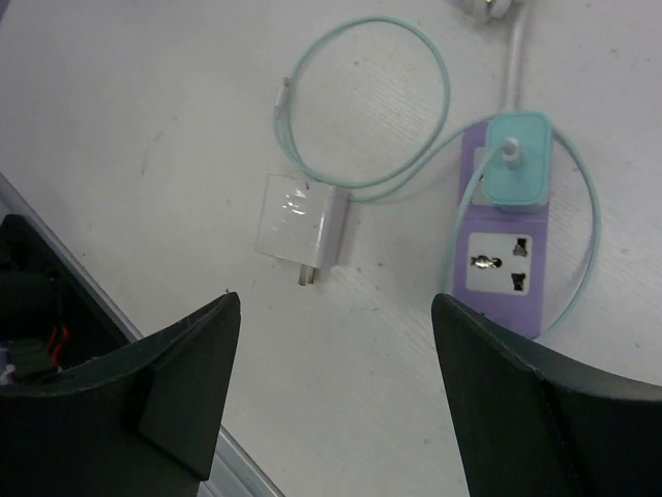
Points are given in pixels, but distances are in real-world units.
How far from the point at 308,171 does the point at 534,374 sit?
25.0cm

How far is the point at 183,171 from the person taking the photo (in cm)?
34.6

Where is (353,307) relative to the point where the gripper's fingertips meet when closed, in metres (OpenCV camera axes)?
(0.011, 0.019, 0.143)

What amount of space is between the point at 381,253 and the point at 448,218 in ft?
0.167

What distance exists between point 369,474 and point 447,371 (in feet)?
0.652

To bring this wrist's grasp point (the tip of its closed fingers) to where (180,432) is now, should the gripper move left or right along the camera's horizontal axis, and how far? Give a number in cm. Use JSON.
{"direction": "left", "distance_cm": 3.6}

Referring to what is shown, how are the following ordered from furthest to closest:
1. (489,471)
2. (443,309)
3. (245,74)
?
(245,74)
(443,309)
(489,471)

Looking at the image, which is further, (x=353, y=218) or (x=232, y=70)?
(x=232, y=70)

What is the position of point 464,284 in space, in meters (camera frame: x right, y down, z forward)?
(0.073, 0.017, 0.237)

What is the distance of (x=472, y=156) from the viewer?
9.22 inches

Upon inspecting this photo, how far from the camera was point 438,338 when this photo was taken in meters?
0.143

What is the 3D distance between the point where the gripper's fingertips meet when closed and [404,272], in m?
0.138

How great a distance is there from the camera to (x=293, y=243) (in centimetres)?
27.6

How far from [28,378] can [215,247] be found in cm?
25.3

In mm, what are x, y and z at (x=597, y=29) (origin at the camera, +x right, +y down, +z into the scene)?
(153, -133, 238)

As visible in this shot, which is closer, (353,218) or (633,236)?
(633,236)

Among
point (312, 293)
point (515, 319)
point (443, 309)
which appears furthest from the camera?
point (312, 293)

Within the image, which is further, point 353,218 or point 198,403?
point 353,218

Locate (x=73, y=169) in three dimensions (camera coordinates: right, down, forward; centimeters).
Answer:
(-26.0, -8.4, 39.4)

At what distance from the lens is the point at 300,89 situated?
0.307 meters

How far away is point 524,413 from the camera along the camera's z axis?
0.075m

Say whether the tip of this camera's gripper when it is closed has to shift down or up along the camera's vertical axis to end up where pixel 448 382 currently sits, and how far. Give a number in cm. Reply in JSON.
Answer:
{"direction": "down", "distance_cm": 2.2}

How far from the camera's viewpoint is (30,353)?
1.301 ft

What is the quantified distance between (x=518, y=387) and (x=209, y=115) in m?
0.327

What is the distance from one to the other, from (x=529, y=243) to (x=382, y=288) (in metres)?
0.101

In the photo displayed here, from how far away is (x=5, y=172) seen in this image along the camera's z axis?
432 millimetres

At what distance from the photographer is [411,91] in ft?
0.910
